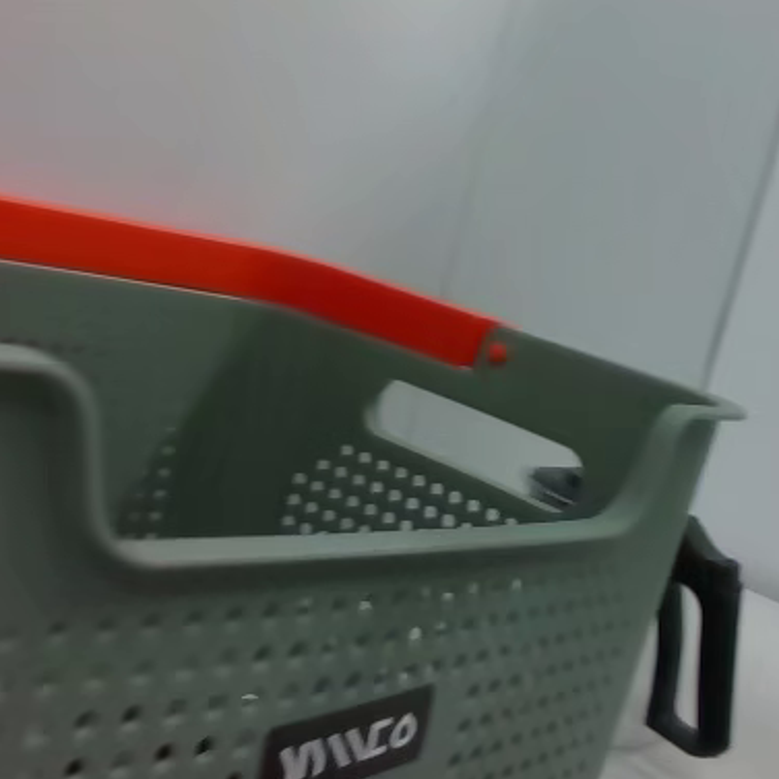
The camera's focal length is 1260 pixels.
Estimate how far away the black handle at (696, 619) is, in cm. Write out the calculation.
Physical size: about 10.3 cm
Opposite edges: (686, 754), (703, 529)
Apparent size = sqrt((703 - 686)^2 + (754 - 529)^2) = 226 px
Distance from the camera = focal length * physical size / apparent size = 1260 * 10.3 / 226 = 57.4 cm
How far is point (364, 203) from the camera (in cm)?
63.0
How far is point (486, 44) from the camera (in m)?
0.664
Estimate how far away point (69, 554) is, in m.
0.228
